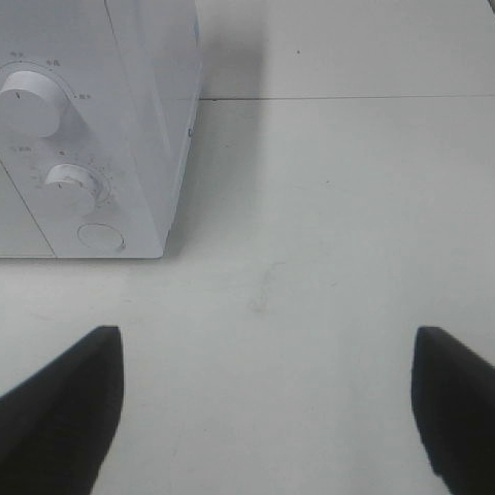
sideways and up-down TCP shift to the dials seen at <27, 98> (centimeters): left 13.4, up 3.6
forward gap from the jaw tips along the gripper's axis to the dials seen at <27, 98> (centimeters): 20.4
